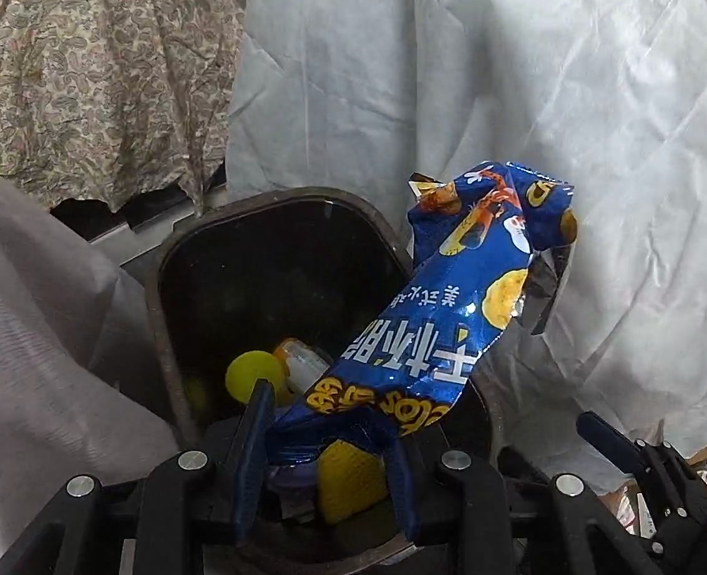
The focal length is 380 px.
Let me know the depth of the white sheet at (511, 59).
20.3 cm
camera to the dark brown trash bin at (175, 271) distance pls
30.4 cm
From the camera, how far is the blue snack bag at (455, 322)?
8.9 cm
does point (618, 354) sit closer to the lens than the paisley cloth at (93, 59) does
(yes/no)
Yes
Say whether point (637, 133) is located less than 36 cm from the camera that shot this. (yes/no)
Yes
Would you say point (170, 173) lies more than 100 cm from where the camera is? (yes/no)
No
